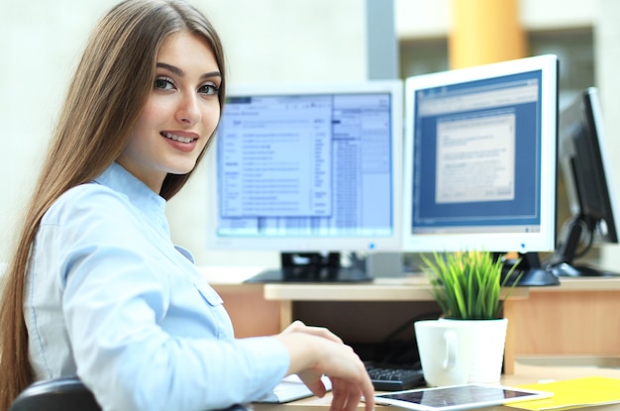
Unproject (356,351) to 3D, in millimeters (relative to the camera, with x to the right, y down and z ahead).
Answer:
(94, 296, 1589)

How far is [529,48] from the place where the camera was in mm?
5621

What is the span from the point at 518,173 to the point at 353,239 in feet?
1.32

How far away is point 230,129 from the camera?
1.77 m

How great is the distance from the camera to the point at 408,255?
215 inches

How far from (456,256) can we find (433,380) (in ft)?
0.86

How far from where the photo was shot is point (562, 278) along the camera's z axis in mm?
1651

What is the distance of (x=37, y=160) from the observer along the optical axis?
55.6 inches

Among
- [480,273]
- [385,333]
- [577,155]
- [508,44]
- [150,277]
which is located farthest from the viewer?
[508,44]

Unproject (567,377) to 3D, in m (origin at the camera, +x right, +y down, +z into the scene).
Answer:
(0.44, 0.29, 1.33)

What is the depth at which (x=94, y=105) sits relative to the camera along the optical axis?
1.00m

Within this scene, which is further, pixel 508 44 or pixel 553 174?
pixel 508 44

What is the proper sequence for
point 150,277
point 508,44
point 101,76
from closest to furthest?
point 150,277, point 101,76, point 508,44

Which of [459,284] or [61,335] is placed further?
[459,284]

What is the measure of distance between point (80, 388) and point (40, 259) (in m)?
0.23

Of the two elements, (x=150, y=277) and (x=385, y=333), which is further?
(x=385, y=333)

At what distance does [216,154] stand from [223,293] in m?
0.36

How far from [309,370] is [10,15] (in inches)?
230

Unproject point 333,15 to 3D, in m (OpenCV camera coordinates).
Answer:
(0.17, -1.43, 5.87)

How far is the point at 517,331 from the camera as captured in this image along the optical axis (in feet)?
5.15

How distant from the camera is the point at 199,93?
1154 mm

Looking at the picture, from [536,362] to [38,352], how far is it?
101cm

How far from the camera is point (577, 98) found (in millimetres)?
2029
